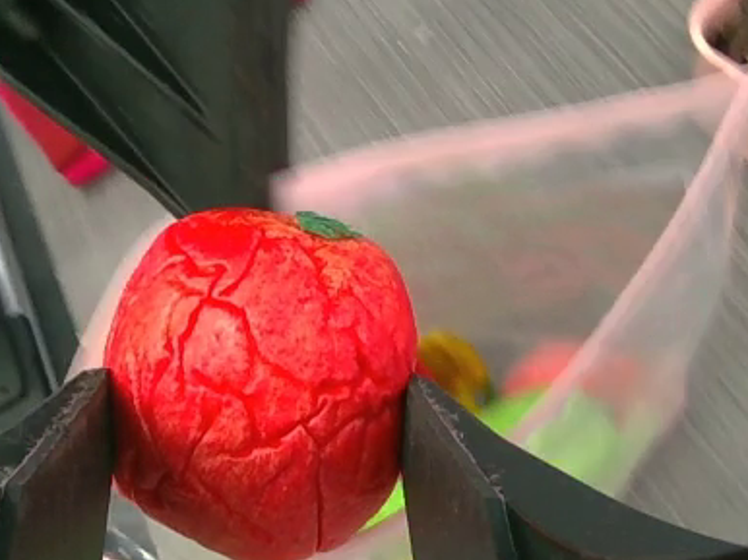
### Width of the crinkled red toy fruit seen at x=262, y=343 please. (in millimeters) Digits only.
53

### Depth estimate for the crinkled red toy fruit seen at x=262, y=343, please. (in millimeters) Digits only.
123

